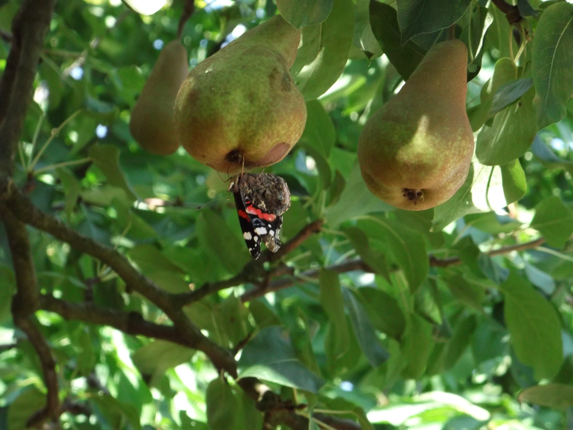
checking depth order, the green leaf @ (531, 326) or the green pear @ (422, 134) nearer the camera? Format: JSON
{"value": "green pear"}
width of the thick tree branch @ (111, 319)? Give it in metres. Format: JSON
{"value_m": 0.011}
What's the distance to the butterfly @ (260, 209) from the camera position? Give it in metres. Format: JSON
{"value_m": 0.444}
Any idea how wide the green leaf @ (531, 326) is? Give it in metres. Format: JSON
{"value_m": 0.034}
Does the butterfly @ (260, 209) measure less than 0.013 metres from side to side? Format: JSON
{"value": false}
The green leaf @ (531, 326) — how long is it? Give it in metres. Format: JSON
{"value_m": 0.078}
